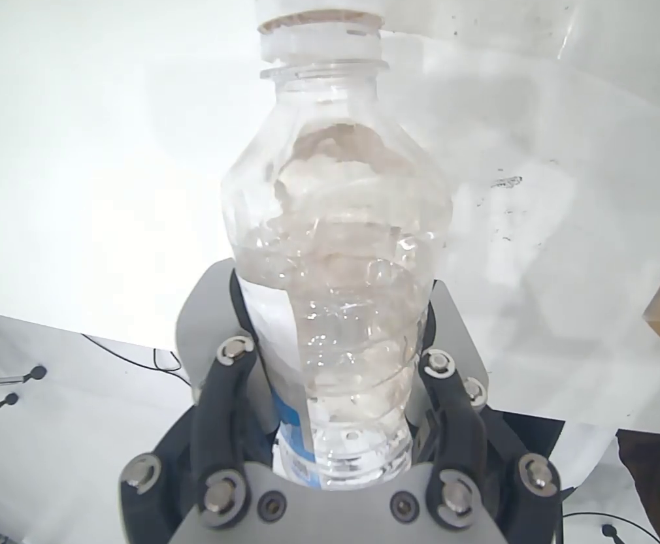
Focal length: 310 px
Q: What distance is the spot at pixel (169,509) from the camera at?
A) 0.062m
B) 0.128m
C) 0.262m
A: A
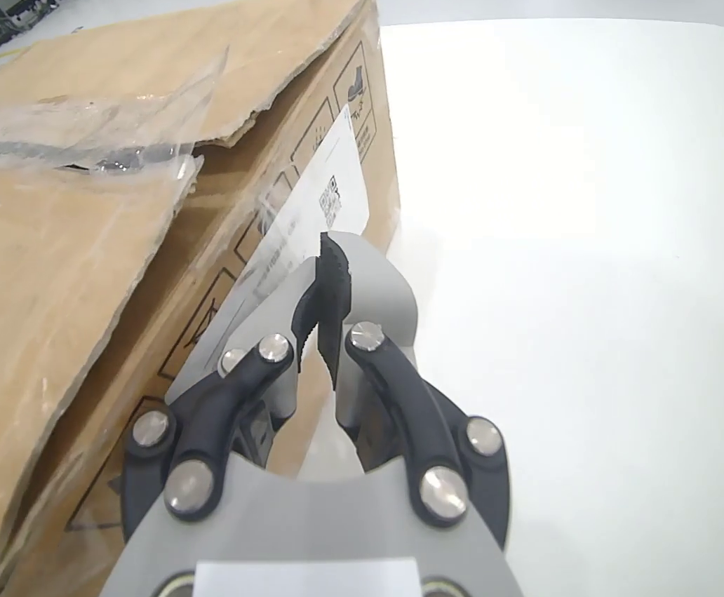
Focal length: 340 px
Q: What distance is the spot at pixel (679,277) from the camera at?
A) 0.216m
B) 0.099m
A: A
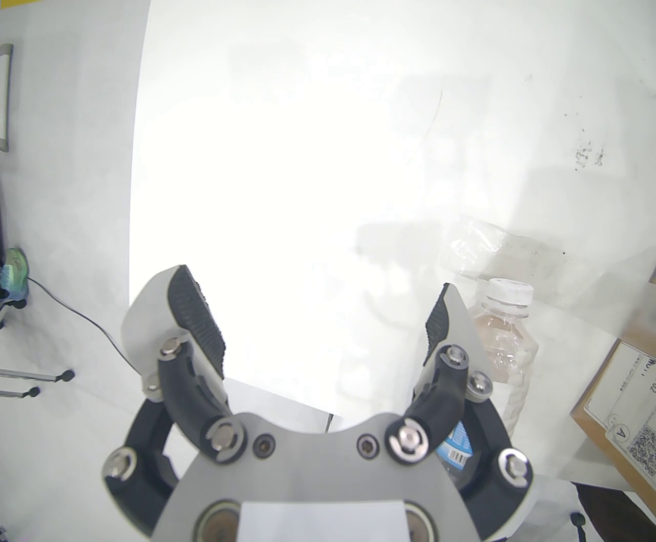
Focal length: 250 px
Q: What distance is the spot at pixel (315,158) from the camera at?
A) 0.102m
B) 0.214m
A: B
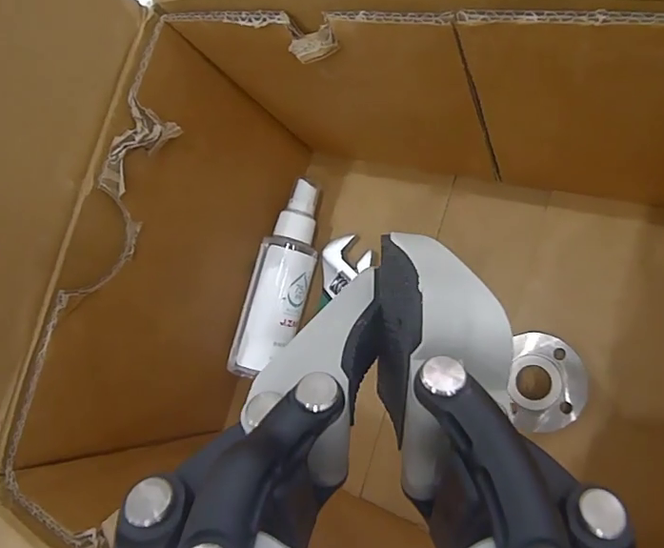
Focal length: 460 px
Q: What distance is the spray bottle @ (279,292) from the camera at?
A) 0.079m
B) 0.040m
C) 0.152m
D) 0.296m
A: D
